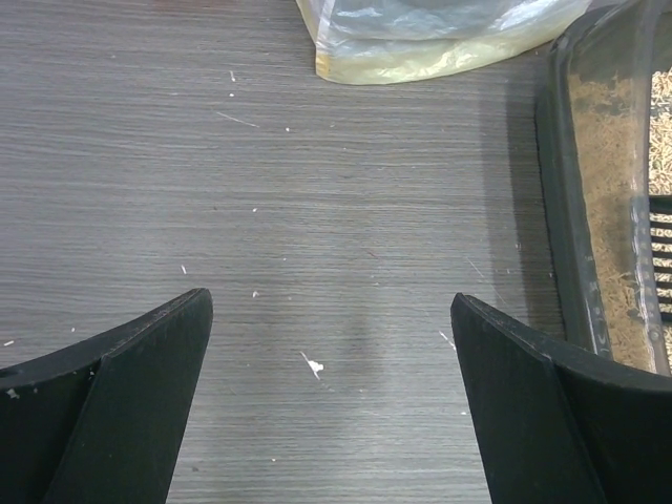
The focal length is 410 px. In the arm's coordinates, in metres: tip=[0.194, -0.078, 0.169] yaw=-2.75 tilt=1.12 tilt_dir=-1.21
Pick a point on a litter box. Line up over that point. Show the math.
Litter box: at (593, 105)
Going straight down, the gripper lands at: (316, 326)
Offset right in the picture ~ 0.175 m
Offset up in the picture ~ 0.138 m
Picture right, in the arm's axes = (cos(yaw), sin(yaw)) = (cos(-2.75), sin(-2.75)) = (-0.924, -0.382)
Picture up, in the arm's axes = (-sin(yaw), cos(yaw)) = (0.382, -0.924)
Move = offset right * picture right + offset up * picture up = 0.175 * (-0.924, -0.382) + 0.138 * (0.382, -0.924) = (-0.109, -0.194) m
Target = tip + move = (0.194, -0.078) + (-0.109, -0.194) = (0.085, -0.272) m
Length of the move = sqrt((-0.109)**2 + (-0.194)**2) = 0.223 m
Lined up already (within 0.02 m)? 0.223 >= 0.02, so no
